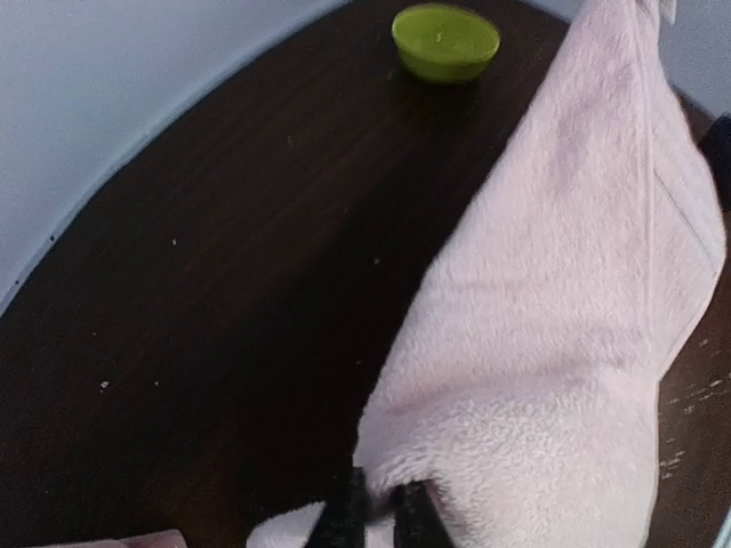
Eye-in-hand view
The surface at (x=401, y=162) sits 331 millimeters from the camera.
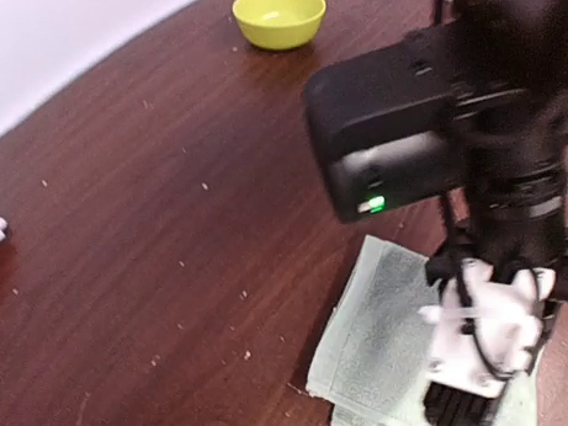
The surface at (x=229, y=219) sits 348 millimeters from the camera.
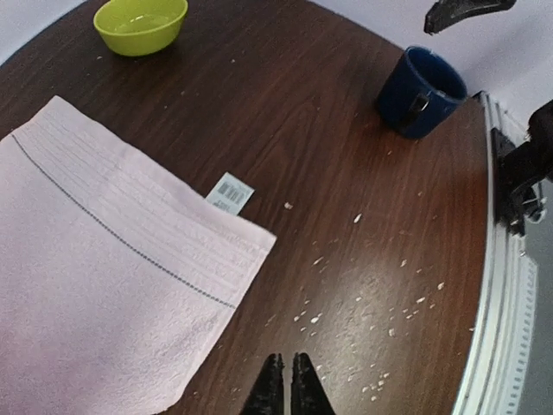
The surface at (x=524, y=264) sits 314 millimeters from the camera.
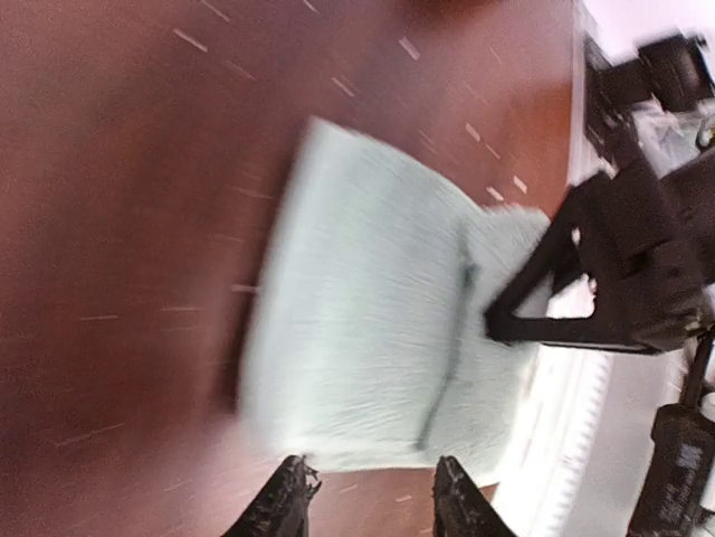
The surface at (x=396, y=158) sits 167 millimeters from the camera.
